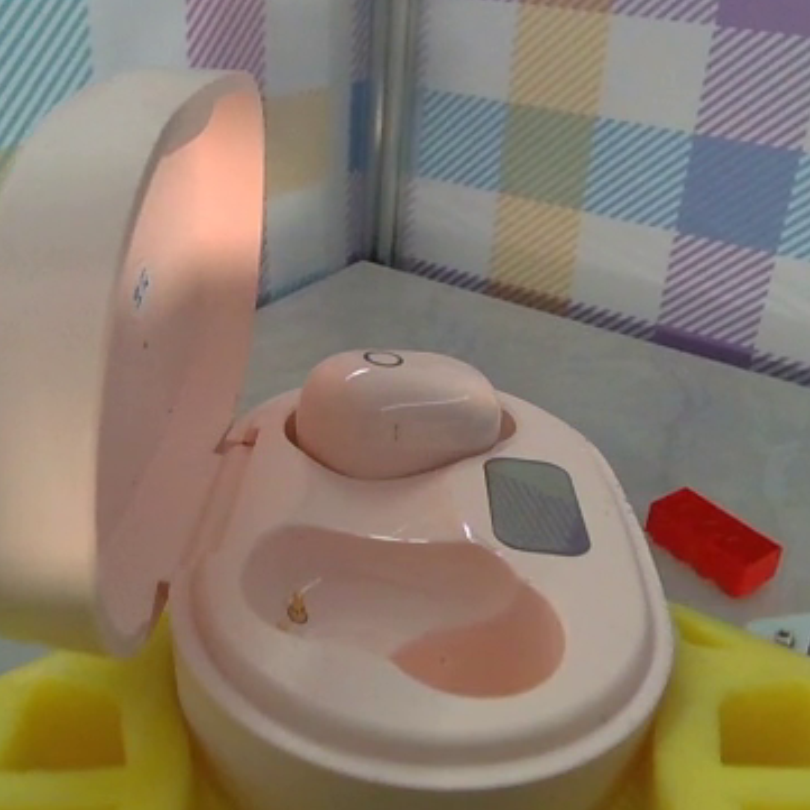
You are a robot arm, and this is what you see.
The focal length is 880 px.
Looking from the camera, should the label 'the small pale pink plastic earbud at x=380, y=416 is on the left of the lid at x=106, y=328' be rejected? Yes
Sorting the image centre and the lid at x=106, y=328 by x descending, which comes first, the object or the centre? The centre
Is it correct to say that the small pale pink plastic earbud at x=380, y=416 sits nearer to the camera than the lid at x=106, y=328? No
